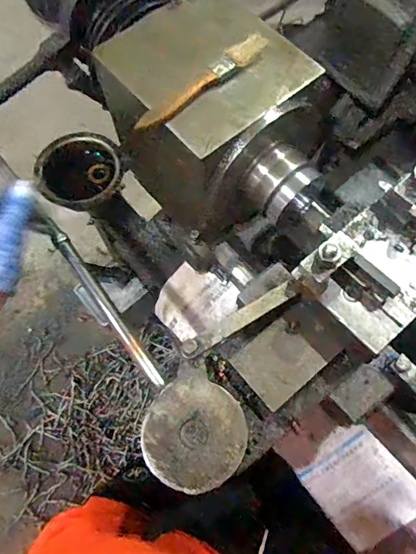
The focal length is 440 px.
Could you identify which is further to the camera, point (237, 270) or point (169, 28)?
point (237, 270)

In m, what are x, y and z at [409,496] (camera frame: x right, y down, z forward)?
(0.233, 0.255, 0.514)

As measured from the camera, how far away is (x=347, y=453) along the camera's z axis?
1.769 feet

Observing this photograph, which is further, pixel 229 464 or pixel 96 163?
pixel 96 163

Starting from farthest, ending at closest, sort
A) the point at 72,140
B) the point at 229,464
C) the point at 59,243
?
the point at 72,140 → the point at 59,243 → the point at 229,464

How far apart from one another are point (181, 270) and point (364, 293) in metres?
0.293

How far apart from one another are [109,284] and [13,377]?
31.23 inches

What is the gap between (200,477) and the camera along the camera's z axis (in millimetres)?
405

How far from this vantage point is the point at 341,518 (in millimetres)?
537

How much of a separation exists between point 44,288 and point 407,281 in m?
1.286

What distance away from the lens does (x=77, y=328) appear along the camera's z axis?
140.3 cm

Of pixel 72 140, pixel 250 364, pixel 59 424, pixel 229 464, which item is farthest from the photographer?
pixel 59 424

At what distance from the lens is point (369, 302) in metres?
0.436

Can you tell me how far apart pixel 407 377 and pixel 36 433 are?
111.4cm

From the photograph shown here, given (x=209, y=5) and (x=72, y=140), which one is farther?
(x=72, y=140)

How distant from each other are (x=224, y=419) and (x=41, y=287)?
3.962ft

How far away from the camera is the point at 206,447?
0.416m

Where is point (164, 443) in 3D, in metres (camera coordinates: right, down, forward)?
(-0.041, 0.158, 0.419)

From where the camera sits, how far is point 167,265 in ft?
2.324

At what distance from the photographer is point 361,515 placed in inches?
20.74

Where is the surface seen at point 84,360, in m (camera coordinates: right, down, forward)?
(-0.372, 0.252, 1.342)

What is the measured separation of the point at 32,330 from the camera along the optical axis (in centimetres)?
138.2
